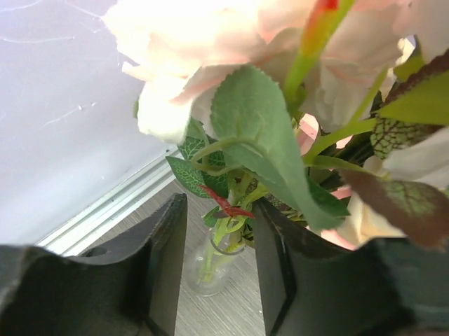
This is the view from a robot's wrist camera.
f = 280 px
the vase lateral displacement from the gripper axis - 2.2 centimetres left
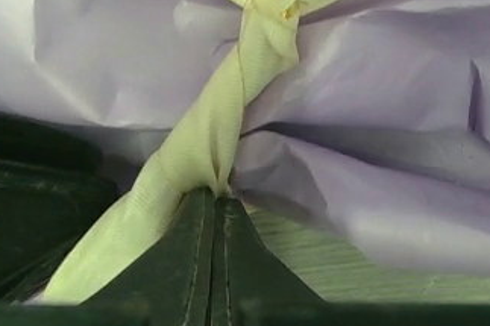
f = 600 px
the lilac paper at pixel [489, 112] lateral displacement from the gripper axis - 6.8 centimetres right
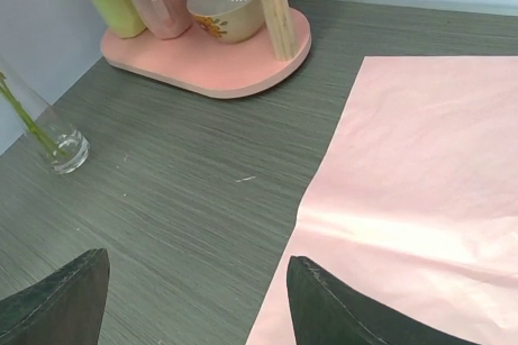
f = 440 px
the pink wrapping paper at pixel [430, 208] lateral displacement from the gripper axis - 20.8 centimetres right
